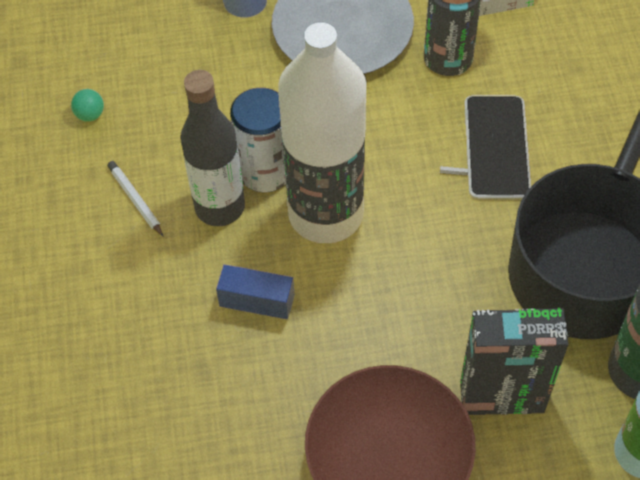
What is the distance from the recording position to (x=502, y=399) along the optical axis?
125.1 cm

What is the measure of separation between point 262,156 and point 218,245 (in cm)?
11.7

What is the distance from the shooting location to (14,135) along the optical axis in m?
1.486

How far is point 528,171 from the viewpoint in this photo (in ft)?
4.703

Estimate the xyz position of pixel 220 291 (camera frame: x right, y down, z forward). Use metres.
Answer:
(-0.108, 0.056, 1.325)

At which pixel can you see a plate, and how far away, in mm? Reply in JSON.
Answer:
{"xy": [354, 24], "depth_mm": 1560}

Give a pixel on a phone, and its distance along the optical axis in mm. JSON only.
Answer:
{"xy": [497, 147], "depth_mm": 1452}

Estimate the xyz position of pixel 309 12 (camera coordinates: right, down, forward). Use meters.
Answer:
(-0.014, -0.293, 1.571)

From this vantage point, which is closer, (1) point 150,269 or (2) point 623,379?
(2) point 623,379

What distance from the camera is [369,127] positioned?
148.1 cm

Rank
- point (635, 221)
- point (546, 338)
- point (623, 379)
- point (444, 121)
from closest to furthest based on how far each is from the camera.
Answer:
1. point (546, 338)
2. point (623, 379)
3. point (635, 221)
4. point (444, 121)

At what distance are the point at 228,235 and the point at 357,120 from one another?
0.845 feet

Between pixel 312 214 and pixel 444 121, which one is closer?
pixel 312 214

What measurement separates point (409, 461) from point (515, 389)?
0.437 ft

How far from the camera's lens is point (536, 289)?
50.74 inches

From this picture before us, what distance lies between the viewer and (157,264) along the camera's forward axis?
1388 millimetres

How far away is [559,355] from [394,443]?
0.209 meters

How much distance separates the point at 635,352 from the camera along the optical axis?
4.003 feet

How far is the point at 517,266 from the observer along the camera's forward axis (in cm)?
131.0
